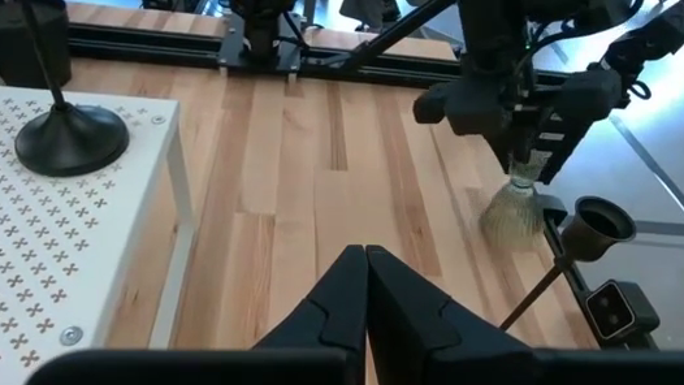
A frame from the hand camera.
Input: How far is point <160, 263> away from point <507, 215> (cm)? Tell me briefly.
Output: About 39.2 cm.
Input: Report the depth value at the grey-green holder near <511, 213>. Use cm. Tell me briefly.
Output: Approximately 50.9 cm.
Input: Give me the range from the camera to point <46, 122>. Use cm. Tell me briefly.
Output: 26.7 cm from the camera.
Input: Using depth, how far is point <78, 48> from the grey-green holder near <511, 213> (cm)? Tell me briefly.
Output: Somewhere around 67.8 cm.
